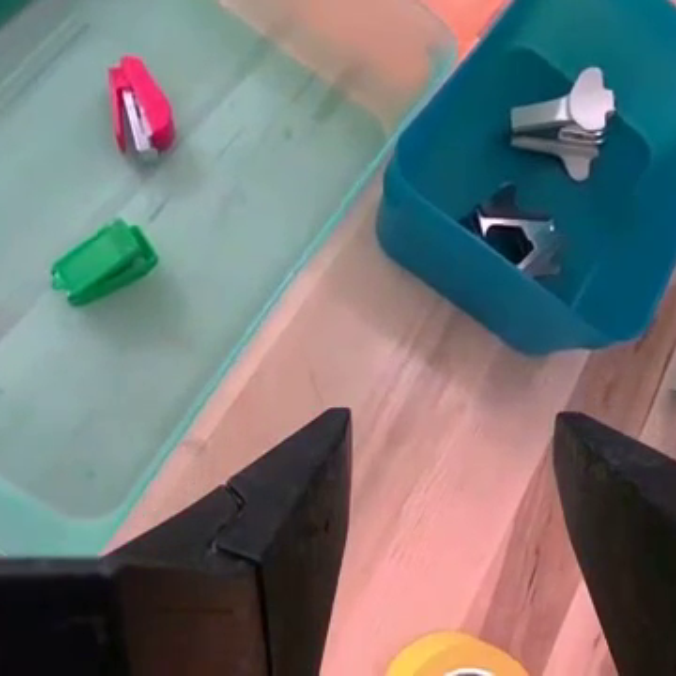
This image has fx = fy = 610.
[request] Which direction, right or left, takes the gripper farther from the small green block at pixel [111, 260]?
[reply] right
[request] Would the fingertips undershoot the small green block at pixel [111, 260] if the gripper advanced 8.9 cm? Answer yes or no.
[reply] Yes
